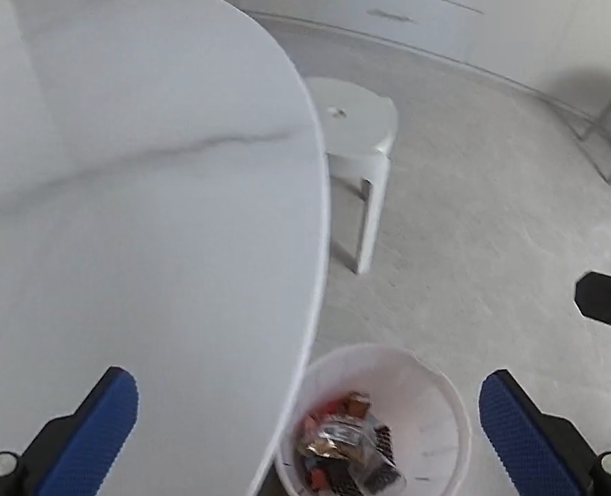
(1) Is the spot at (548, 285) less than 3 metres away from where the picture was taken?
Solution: Yes.
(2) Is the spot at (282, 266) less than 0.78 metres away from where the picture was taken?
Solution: Yes.
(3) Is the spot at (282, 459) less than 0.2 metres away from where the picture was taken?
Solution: No.
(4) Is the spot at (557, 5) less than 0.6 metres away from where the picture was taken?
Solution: No.
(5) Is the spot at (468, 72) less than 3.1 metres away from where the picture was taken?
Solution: Yes.
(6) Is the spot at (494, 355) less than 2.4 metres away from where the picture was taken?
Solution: Yes.
